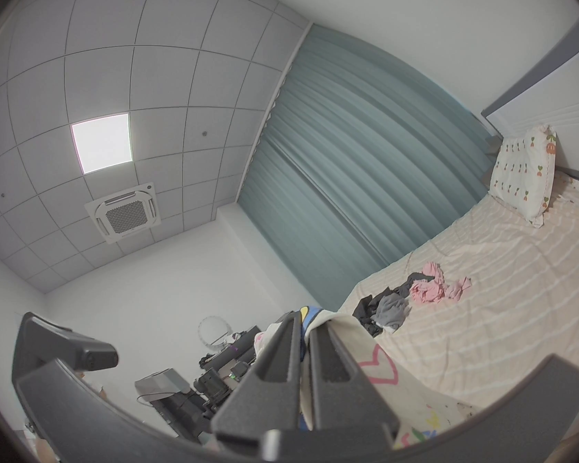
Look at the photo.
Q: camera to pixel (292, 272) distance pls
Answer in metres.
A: 3.274 metres.
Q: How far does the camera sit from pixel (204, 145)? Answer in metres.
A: 2.069 metres.
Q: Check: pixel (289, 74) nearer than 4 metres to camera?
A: Yes.
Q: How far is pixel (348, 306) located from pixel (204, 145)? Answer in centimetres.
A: 253.1 centimetres.
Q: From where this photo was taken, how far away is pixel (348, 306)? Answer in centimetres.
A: 155.8 centimetres.
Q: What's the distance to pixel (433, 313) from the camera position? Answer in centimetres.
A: 60.0 centimetres.
